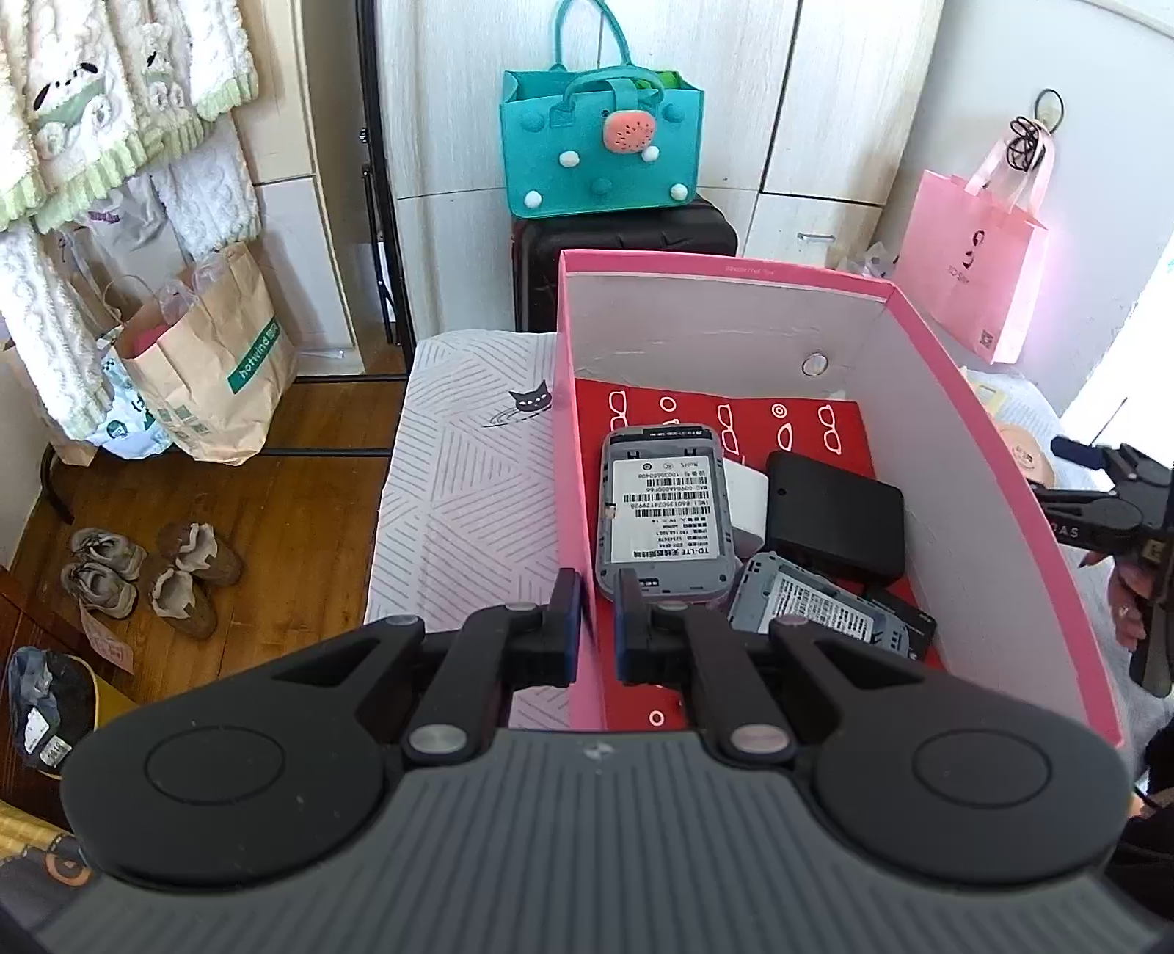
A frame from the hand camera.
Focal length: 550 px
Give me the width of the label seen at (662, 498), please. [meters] 0.046 m
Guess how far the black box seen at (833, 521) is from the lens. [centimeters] 27.0 cm
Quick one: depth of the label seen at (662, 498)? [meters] 0.252 m
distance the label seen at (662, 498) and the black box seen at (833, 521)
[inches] 3.9 in
